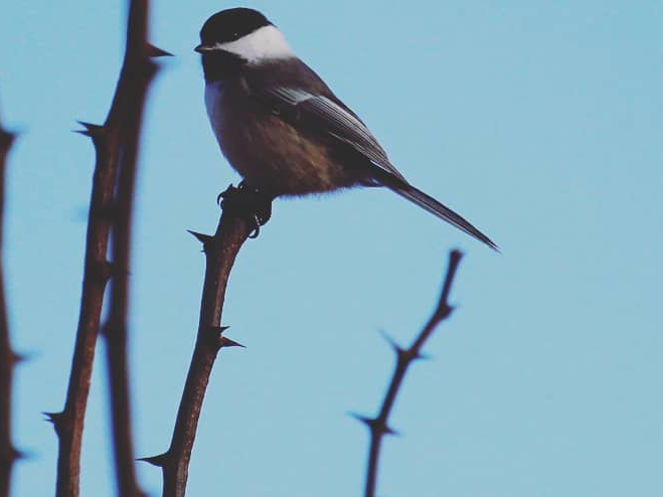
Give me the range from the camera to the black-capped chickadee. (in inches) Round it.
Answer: 29 inches
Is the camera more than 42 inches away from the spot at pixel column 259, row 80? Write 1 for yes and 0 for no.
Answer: 0
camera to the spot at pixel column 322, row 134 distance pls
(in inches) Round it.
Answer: 29 inches
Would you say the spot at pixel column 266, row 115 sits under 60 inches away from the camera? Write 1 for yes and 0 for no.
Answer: 1
